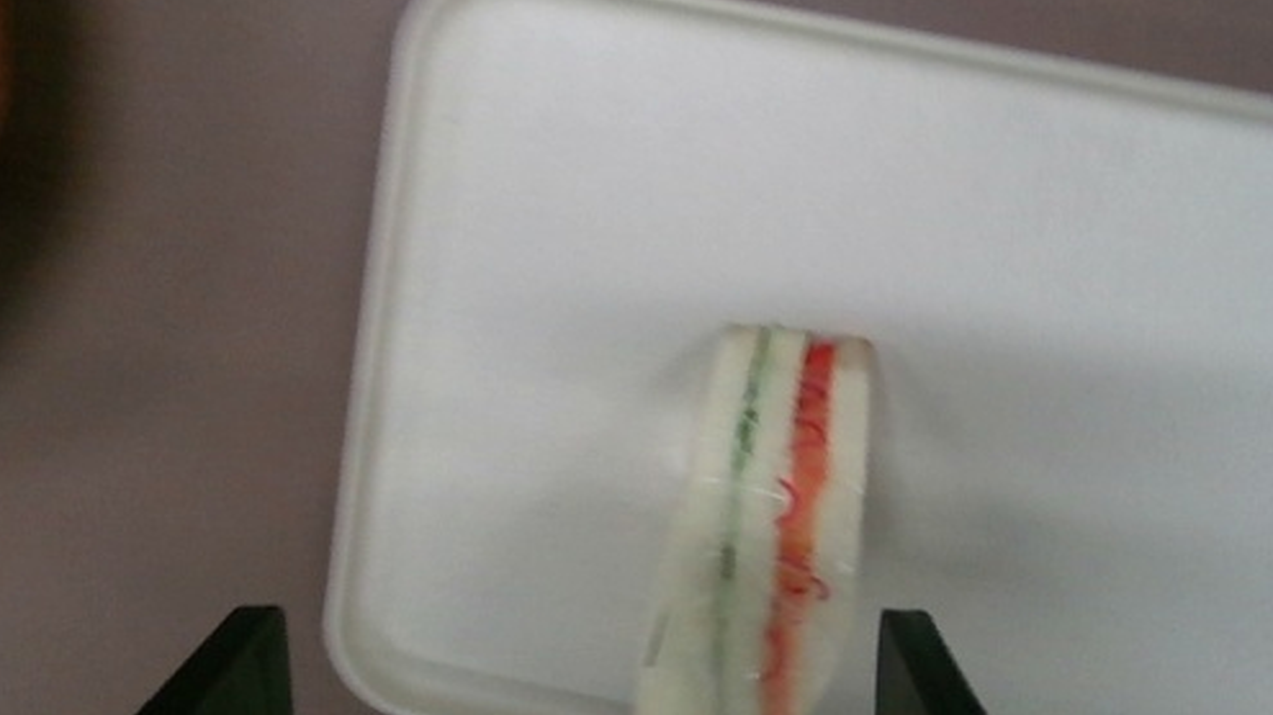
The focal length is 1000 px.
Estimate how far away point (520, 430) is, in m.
0.347
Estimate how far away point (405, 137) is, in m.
0.331
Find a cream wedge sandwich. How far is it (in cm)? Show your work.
Pixel: (762, 572)
Endpoints: (653, 581), (849, 623)
Span in pixels = √((849 - 653)² + (623 - 581)²) = 200 px
Actual span ≈ 6.0 cm
Distance from the camera = focal length · actual span / span in pixels = 1000 · 6.0 / 200 = 30.0 cm
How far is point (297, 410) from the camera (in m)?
0.355
